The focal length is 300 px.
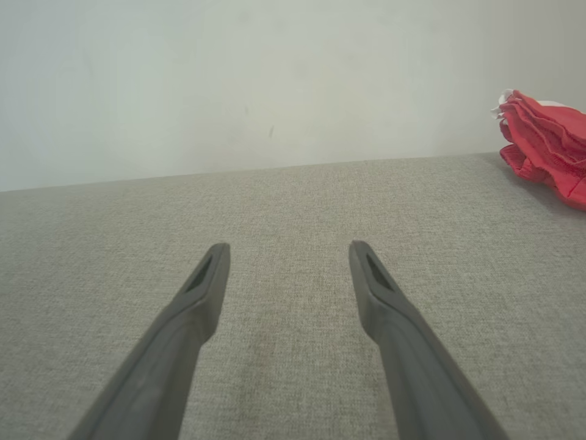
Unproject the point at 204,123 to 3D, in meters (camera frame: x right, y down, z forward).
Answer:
(-0.143, -0.156, 0.490)

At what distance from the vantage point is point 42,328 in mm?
164

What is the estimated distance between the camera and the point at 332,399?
4.52 inches

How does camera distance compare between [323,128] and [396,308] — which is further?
[323,128]

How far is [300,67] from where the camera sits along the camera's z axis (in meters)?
0.43

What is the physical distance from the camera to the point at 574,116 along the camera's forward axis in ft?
0.77

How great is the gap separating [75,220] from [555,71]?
611 mm

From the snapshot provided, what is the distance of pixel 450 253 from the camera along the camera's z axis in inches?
6.91

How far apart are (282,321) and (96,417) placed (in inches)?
4.11

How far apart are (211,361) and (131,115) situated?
487 millimetres

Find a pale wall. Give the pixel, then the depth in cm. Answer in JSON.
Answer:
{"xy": [214, 91], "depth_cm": 46.5}

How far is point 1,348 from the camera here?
15.6 cm

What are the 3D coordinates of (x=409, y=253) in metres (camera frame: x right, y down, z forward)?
(0.072, 0.020, 0.180)

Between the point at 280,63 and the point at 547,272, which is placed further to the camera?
the point at 280,63

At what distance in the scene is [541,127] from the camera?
0.23 metres

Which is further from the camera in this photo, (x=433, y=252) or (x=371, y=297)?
(x=433, y=252)

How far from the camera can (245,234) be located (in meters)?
0.22

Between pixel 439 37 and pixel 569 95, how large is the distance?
209 mm
